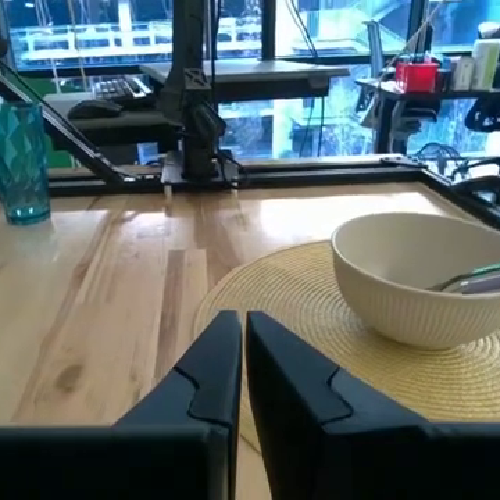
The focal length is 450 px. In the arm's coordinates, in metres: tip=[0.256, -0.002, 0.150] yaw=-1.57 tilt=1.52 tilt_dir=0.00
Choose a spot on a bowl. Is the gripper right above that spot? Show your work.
Bowl: pixel (400, 250)
Where the gripper would land: below the image
Offset right in the image ≈ 0.167 m
Offset up in the image ≈ 0.290 m
Image right, in the arm's axes = (cos(yaw), sin(yaw)) = (cos(-1.57), sin(-1.57)) = (0.001, -1.000)
Image up, in the arm's axes = (-sin(yaw), cos(yaw)) = (1.000, 0.001)
Move = offset right * image right + offset up * image up = 0.167 * (0.001, -1.000) + 0.290 * (1.000, 0.001) = (0.290, -0.167) m
Target = tip + move = (0.256, -0.002) + (0.290, -0.167) = (0.546, -0.169) m
Length of the move = sqrt(0.290^2 + (-0.167)^2) = 0.335 m
Lined up (within 0.02 m)? 0.335 >= 0.02, so no
